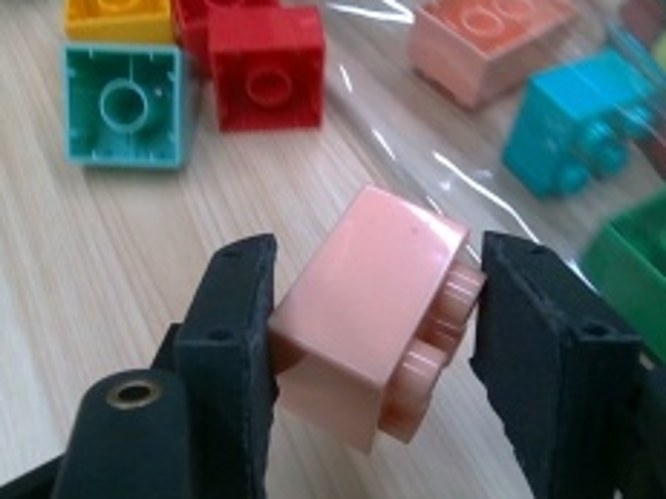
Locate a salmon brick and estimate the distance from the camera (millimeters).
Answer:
(494, 30), 192 millimeters

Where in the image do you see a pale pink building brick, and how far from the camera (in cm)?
[370, 312], 8.0 cm

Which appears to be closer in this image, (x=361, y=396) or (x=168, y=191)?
(x=361, y=396)

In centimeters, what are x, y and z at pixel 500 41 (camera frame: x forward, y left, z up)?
(18.8, -5.0, 6.2)

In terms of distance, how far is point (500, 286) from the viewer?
0.295 feet

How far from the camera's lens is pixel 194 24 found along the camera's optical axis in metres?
0.184

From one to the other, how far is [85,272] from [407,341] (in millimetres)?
110

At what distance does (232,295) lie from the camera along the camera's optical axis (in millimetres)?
82

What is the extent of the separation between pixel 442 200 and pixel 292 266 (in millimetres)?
48

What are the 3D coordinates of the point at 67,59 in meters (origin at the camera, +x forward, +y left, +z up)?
(0.164, 0.071, 0.051)

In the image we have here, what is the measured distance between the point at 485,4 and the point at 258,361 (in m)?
0.165

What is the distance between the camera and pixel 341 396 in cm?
8.4

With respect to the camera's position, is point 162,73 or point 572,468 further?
point 162,73

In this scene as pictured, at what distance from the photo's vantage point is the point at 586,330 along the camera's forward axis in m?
0.073

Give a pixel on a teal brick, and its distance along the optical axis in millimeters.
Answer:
(125, 105), 174 millimeters

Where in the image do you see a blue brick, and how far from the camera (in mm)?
(583,113), 158 mm

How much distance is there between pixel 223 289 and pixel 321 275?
1.3cm

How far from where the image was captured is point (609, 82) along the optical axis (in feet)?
0.544

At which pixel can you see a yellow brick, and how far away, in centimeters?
[119,1], 19.8 centimeters

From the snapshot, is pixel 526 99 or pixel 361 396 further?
pixel 526 99

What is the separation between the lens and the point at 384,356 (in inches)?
3.06

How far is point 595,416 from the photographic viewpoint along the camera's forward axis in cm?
7.3
